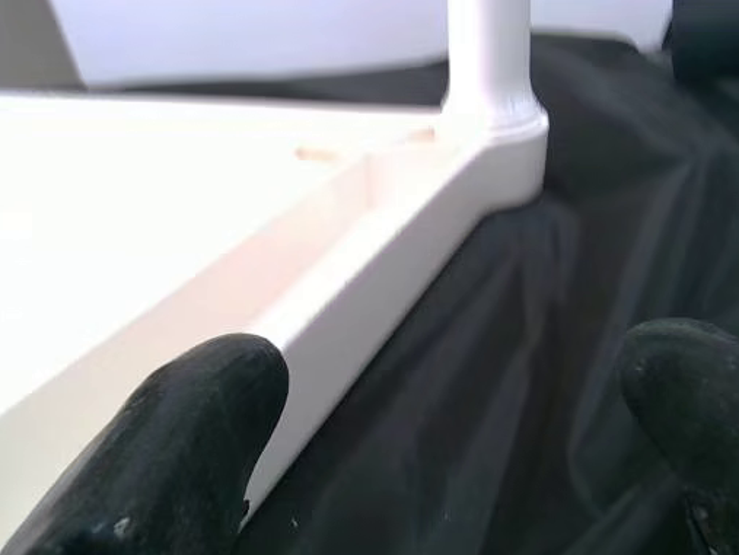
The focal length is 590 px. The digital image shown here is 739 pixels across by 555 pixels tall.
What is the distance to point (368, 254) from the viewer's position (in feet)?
0.640

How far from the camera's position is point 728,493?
67mm

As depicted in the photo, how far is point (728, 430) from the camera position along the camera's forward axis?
0.068 meters

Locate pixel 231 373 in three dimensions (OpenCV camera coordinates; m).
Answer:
(-0.019, 0.013, 0.082)

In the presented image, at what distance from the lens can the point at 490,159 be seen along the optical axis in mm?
262

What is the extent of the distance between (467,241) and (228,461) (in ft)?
0.621

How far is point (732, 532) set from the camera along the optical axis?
0.224ft

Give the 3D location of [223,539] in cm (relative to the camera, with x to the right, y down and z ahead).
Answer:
(-1.8, 3.2, 7.2)

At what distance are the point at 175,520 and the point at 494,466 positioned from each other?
106 mm

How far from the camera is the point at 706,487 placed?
0.073 meters

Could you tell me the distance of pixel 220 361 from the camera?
0.274ft

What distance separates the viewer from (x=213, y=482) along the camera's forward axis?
7.1cm

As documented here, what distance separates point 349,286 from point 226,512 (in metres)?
0.110

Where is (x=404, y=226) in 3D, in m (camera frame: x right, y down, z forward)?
(0.013, -0.018, 0.212)

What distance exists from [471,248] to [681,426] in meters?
0.172

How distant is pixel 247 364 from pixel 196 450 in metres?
0.020

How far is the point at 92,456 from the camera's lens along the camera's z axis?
6.5 centimetres
